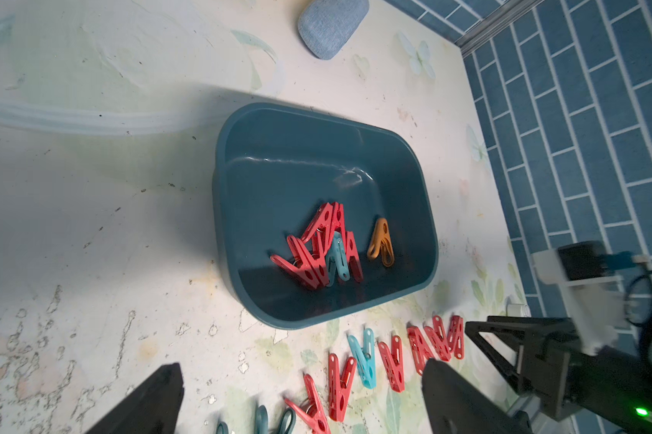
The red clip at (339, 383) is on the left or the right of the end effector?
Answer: Should be right.
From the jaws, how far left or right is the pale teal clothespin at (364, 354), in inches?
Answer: Probably 2.8 in right.
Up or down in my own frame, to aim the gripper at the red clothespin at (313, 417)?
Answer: It's down in the gripper's frame.
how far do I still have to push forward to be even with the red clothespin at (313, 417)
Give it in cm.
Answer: Approximately 7.2 cm.
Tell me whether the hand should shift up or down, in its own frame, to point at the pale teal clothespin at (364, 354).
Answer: Go down.
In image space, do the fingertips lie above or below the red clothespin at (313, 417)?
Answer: In the picture, the fingertips are above the red clothespin at (313, 417).
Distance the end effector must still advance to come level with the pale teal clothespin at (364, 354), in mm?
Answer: That'd be 131 mm.
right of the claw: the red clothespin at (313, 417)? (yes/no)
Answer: Yes
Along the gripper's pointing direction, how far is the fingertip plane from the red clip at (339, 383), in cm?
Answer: 9.9 cm forward.
